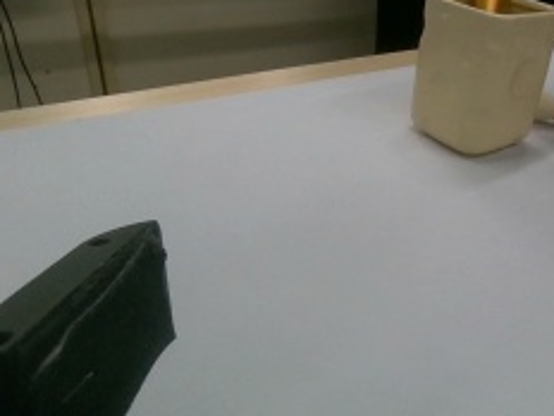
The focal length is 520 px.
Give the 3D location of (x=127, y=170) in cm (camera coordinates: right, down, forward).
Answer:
(-9.7, -2.5, 36.6)

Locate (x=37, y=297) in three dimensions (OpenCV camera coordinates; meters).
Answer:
(-0.030, 0.011, 0.072)

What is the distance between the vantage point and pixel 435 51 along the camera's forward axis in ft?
1.213

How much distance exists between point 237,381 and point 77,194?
0.180m

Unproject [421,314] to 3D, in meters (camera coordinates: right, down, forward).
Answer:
(0.071, 0.052, 0.246)

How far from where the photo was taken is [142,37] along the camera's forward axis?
154.0cm

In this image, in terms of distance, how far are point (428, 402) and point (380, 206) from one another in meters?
0.147

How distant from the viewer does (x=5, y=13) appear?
1.338 m

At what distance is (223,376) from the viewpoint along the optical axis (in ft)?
0.725

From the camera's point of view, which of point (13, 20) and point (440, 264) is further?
point (13, 20)

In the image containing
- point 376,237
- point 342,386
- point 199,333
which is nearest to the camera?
point 342,386

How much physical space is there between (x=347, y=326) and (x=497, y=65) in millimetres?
219

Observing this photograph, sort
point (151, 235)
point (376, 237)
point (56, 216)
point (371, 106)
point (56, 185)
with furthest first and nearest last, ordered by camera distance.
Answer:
point (371, 106) → point (56, 185) → point (56, 216) → point (376, 237) → point (151, 235)

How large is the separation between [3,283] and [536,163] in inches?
13.99

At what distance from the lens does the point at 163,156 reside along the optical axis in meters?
0.384

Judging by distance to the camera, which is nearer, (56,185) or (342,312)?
(342,312)

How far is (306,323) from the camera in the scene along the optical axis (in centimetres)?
24.4

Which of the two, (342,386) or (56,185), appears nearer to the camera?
(342,386)

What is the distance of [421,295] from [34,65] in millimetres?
1413

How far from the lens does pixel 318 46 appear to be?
1832 millimetres

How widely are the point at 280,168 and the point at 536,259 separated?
18.0cm

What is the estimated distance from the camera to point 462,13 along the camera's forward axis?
343 mm

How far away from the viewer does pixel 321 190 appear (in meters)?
0.345
